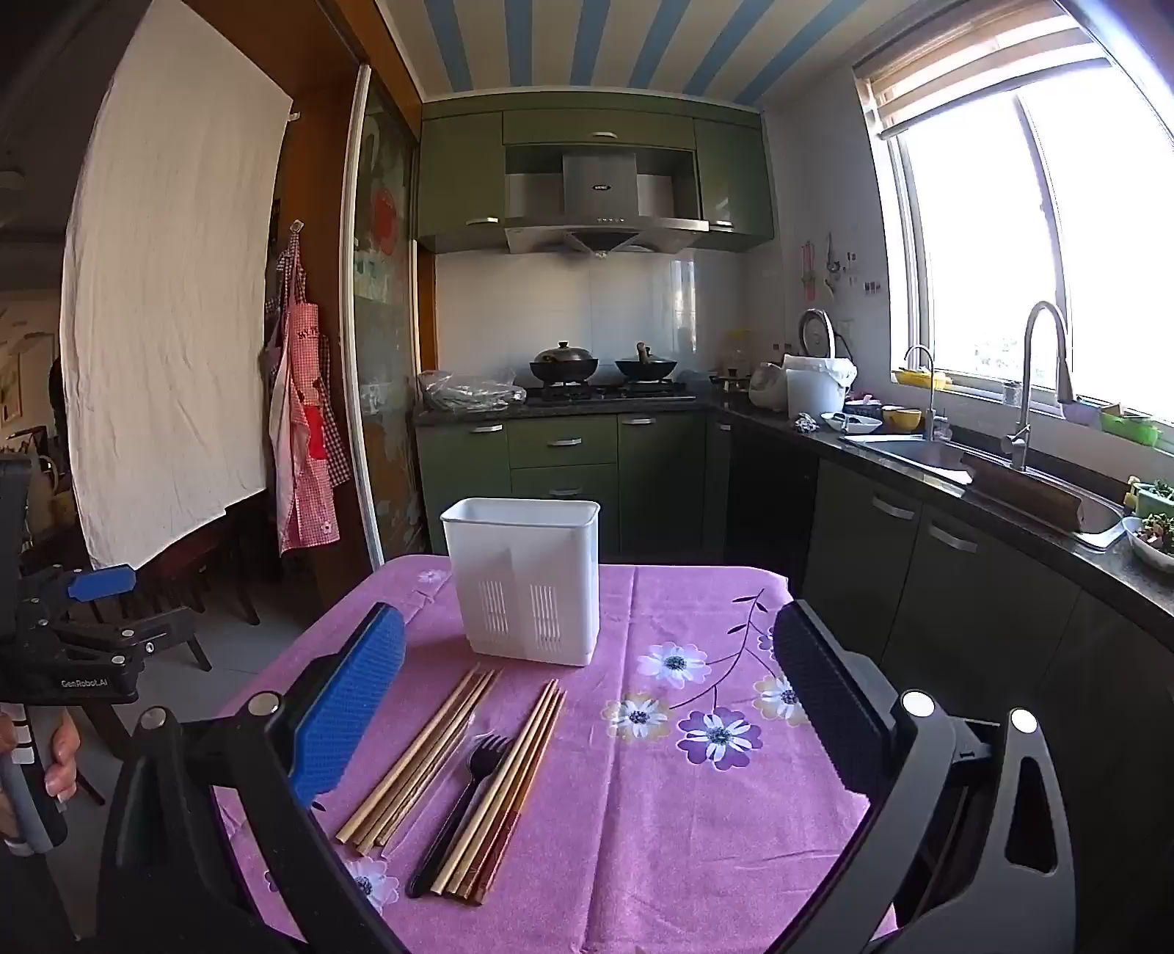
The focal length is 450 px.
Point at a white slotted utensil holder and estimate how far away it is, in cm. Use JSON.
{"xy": [524, 580], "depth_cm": 40.5}
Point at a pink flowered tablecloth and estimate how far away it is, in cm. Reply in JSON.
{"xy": [660, 807], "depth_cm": 26.0}
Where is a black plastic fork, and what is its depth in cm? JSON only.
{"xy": [458, 800], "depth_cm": 26.8}
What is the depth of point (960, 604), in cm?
58.0
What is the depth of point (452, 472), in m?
1.928
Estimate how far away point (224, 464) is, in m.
0.963
